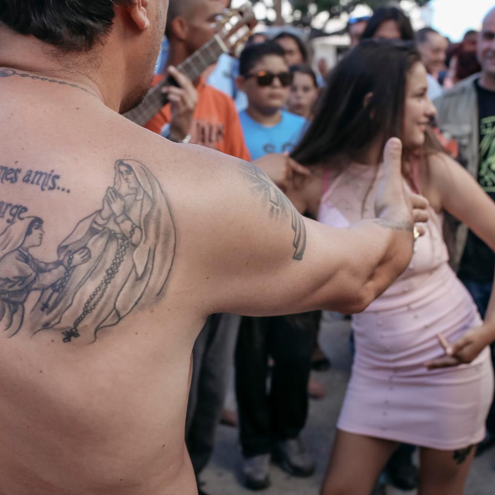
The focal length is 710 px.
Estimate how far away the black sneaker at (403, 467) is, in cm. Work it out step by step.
Edge pixels: (403, 444), (403, 490)
Actual size across the view ≈ 23.9 cm
Size in pixels = 490 - 444 = 46 px
Depth = focal length · actual size / size in pixels = 710 · 23.9 / 46 = 368.9 cm
